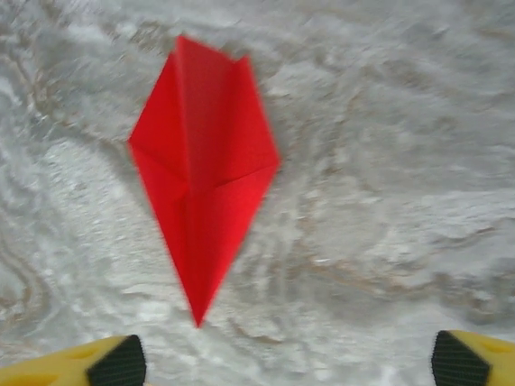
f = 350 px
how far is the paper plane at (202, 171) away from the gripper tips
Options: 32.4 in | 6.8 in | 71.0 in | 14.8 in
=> 6.8 in
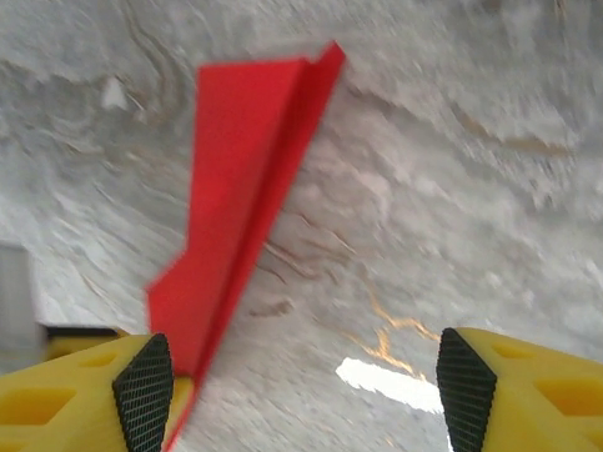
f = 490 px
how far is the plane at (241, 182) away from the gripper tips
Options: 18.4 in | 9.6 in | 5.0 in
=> 5.0 in
